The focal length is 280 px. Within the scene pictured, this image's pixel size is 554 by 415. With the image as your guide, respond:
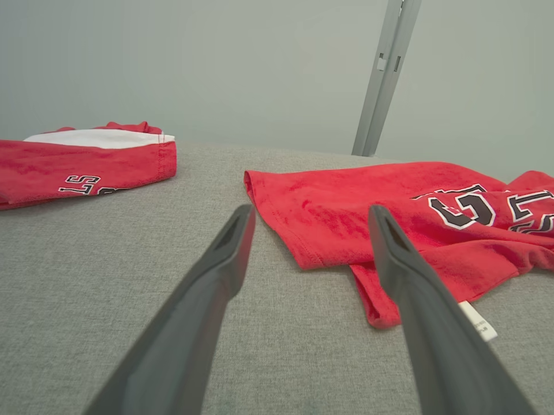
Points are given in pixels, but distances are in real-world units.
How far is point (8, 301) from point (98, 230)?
0.08m

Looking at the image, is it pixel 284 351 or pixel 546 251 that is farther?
pixel 546 251

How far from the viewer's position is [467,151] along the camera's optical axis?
0.73 meters

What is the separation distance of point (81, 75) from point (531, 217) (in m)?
0.81

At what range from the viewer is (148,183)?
0.31 m

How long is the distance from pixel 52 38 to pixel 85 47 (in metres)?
0.06

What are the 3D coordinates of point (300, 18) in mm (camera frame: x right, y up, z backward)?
(47, 386, -556)

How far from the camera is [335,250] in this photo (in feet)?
0.76

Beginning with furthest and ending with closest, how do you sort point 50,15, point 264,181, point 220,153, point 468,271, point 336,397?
point 50,15
point 220,153
point 264,181
point 468,271
point 336,397

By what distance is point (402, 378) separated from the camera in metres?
0.17

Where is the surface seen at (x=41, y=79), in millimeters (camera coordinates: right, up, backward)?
(-504, 275, -615)

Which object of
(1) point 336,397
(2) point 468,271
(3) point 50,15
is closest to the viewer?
(1) point 336,397

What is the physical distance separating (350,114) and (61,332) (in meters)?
0.67

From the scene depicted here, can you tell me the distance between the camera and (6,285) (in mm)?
205

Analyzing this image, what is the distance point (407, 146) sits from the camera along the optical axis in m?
0.74

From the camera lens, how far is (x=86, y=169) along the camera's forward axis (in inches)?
11.30

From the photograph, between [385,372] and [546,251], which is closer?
[385,372]

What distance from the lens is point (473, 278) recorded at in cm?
22.1

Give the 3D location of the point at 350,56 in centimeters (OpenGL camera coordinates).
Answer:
(16.3, 33.7, -60.6)

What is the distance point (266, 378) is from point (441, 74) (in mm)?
733

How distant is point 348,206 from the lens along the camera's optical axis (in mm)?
262

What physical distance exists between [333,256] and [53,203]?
0.861 ft
